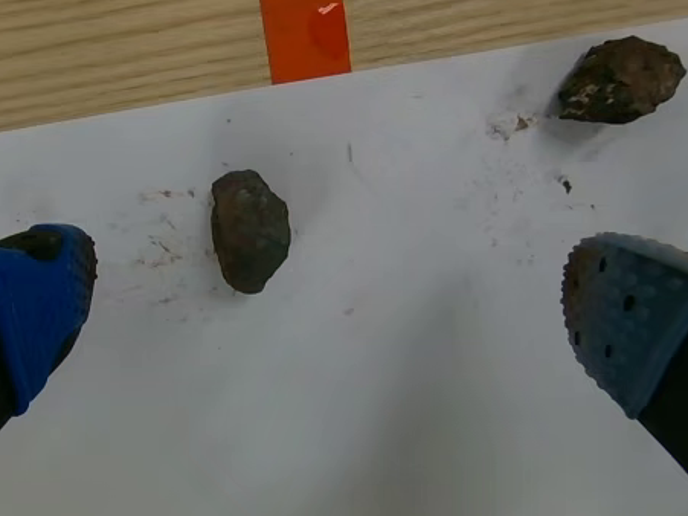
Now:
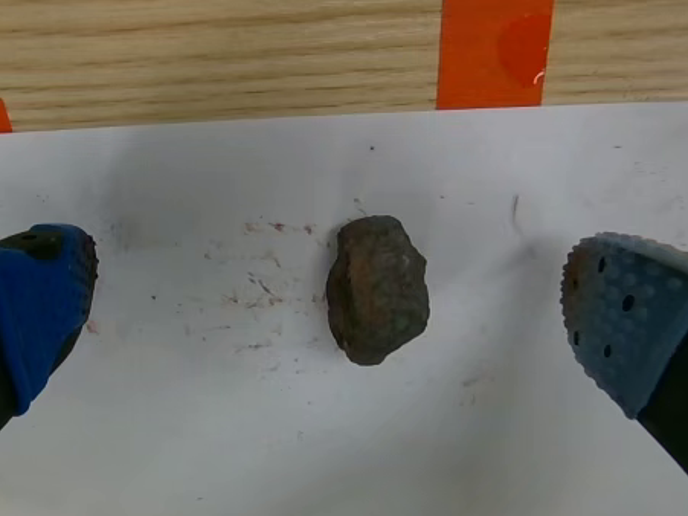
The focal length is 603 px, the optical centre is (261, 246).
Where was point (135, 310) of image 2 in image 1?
hidden
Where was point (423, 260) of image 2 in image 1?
[283, 203]
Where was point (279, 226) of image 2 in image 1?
[167, 193]
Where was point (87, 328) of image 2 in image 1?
hidden
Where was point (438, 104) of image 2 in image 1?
[273, 80]
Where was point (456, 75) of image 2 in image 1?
[282, 56]
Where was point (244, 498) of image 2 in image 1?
[179, 446]
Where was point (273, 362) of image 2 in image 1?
[182, 312]
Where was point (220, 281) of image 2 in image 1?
[127, 245]
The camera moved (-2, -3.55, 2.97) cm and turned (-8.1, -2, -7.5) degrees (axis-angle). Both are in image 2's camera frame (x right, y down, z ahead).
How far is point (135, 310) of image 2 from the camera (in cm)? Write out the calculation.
Same point in image 1: hidden, so can't triangulate
Depth ≈ 13.6 cm
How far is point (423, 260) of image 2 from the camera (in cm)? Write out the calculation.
Same point in image 1: (283, 203)
Lens distortion: small
With the camera's turn undone = (283, 203) rotated by (8.1, 2, 7.5) degrees = (316, 121)
Parallax in y = 121 − 260 = -139 px
Pixels from centre = 121 − 246 = -125 px
Depth = (focal length × move down − pixels from centre × move ahead) ÷ parallax = (603 × (-3.55) − (-125) × 2.97) ÷ (-139) = (-2140.65 − (-371.25)) ÷ (-139) = -1769.4 ÷ (-139) = 12.7 cm
